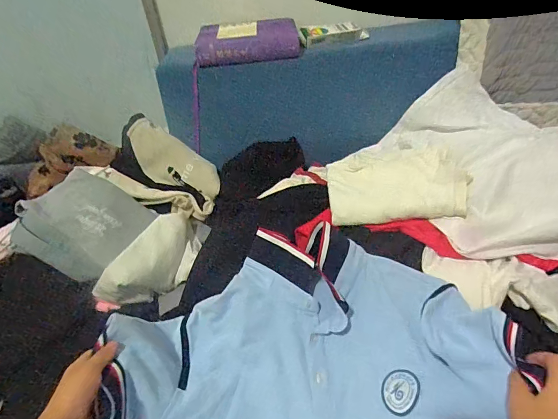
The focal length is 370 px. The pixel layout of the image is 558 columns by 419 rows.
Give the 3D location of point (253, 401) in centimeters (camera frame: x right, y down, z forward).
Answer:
(-3.3, 24.3, 47.4)

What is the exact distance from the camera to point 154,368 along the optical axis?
448 mm

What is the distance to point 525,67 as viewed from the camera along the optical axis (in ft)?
2.173

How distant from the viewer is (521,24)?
62.4cm

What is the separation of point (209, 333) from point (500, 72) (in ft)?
2.183

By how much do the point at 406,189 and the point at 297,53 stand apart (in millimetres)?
317

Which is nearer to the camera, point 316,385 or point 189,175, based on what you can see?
point 316,385

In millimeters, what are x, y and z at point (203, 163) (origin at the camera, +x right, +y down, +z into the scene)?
(-148, -91, 729)

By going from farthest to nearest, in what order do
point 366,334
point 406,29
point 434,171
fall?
point 406,29, point 434,171, point 366,334

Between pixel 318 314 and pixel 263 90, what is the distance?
0.414 meters

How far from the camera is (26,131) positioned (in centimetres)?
85.7

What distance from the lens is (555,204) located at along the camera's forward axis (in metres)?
0.535

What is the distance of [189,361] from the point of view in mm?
512

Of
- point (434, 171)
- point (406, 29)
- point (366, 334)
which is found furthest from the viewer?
point (406, 29)

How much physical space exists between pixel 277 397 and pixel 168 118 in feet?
1.804

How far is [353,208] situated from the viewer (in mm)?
592

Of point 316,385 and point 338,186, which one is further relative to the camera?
point 338,186

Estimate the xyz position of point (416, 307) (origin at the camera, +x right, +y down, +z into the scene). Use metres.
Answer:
(0.181, 0.129, 0.488)

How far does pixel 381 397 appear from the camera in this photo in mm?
460

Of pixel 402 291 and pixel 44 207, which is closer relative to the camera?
pixel 402 291

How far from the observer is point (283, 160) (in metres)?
0.721

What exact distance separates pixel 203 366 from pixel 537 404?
0.372 metres

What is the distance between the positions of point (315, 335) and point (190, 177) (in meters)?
0.396
